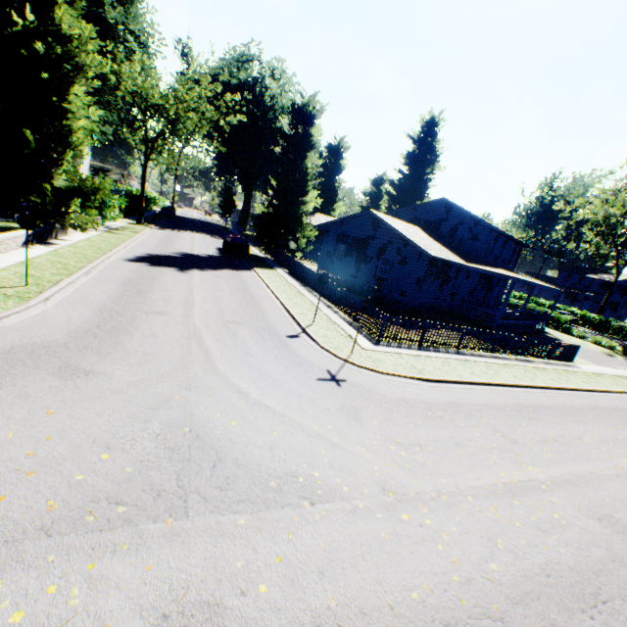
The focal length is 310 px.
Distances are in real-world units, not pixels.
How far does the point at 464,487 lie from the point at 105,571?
6023 mm

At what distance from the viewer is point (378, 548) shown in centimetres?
453

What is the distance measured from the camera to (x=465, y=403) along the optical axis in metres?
10.2

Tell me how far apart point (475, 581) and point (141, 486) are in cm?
494

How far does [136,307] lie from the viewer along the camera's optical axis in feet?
36.5

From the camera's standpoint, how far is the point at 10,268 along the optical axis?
11359 mm

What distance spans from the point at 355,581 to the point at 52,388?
20.4 feet

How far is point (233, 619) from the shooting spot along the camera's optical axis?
333cm

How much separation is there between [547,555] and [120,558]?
6.34 meters

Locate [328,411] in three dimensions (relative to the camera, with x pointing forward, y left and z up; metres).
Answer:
(7.63, -0.37, -2.40)

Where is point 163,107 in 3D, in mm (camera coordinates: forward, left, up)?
(32094, 15395, 21112)

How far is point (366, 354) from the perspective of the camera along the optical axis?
39.5 feet

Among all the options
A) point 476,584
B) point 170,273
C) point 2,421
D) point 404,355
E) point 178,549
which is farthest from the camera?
point 170,273

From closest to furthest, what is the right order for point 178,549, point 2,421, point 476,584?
point 178,549, point 476,584, point 2,421

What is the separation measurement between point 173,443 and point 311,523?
2676 millimetres

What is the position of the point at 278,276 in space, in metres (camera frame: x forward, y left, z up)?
(23.81, 2.64, 2.79)

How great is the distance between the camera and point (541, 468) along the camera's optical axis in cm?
758

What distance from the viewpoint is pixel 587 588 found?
4.75 meters

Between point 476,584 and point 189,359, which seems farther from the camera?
point 189,359

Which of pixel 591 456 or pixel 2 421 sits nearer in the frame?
pixel 2 421

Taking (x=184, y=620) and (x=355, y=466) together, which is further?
(x=355, y=466)

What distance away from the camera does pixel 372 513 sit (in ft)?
16.7

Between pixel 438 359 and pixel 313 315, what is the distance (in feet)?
19.8
